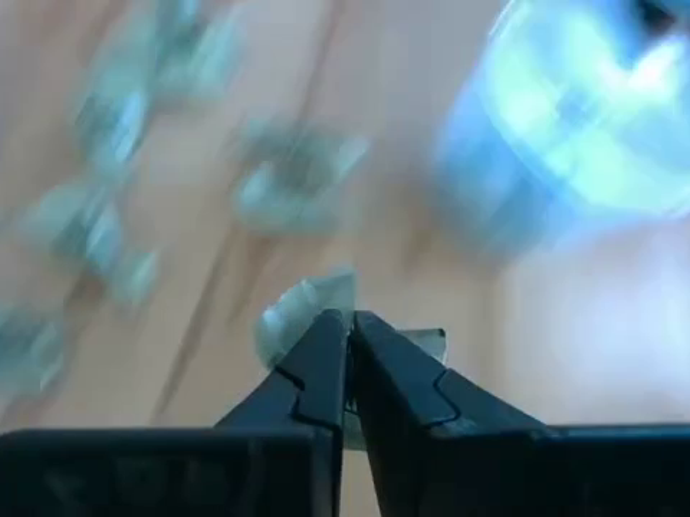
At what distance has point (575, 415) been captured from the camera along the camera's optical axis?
0.718 feet

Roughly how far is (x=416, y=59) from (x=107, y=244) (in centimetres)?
21.5

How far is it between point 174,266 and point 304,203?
0.060 metres

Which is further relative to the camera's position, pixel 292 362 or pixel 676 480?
pixel 292 362

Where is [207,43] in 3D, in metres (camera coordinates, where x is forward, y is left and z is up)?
(0.217, 0.065, 0.102)

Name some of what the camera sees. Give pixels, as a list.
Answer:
- sachet (305,310)

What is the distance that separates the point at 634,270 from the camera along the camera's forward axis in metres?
0.280

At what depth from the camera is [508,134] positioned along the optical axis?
17.5 centimetres

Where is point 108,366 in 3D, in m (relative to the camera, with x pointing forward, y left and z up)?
(0.152, 0.079, -0.036)

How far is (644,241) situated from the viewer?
295mm

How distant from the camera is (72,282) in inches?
6.22

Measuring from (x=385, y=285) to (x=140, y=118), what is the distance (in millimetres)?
127

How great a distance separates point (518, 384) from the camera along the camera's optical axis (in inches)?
8.41

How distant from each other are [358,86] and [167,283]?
6.06 inches

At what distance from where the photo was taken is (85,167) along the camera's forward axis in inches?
6.96

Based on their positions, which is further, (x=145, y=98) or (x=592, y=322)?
(x=592, y=322)

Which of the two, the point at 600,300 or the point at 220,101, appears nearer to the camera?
the point at 220,101

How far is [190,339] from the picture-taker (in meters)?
0.166
